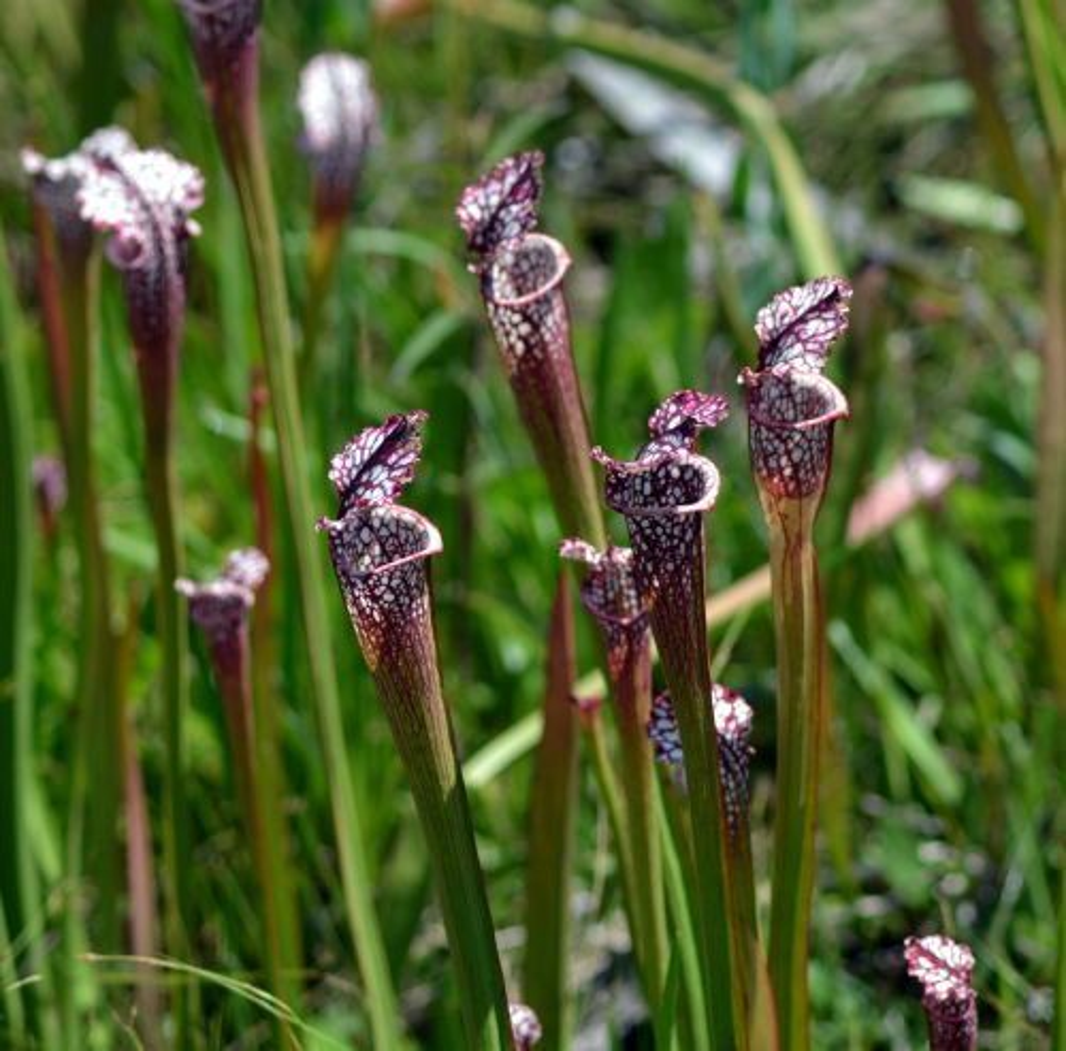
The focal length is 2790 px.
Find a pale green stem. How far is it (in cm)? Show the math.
Location: (92, 625)
Opposite edges: (79, 261), (111, 951)
Apparent size = √((111 - 79)² + (951 - 261)²) = 691 px
Actual size ≈ 34.3 cm
Depth = focal length × actual size / apparent size = 2790 × 34.3 / 691 = 138.5 cm
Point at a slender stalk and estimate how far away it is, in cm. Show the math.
Location: (297, 510)
Opposite edges: (229, 92), (382, 1039)
Apparent size = √((382 - 229)² + (1039 - 92)²) = 959 px
Actual size ≈ 40.9 cm
Depth = focal length × actual size / apparent size = 2790 × 40.9 / 959 = 119.0 cm
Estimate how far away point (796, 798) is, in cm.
105.8
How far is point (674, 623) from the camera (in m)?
1.005
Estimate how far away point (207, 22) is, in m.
1.242
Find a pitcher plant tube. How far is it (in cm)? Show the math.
Location: (156, 340)
Opposite edges: (124, 135), (182, 954)
Apparent size = √((182 - 124)² + (954 - 135)²) = 821 px
Actual size ≈ 36.7 cm
Depth = focal length × actual size / apparent size = 2790 × 36.7 / 821 = 124.7 cm
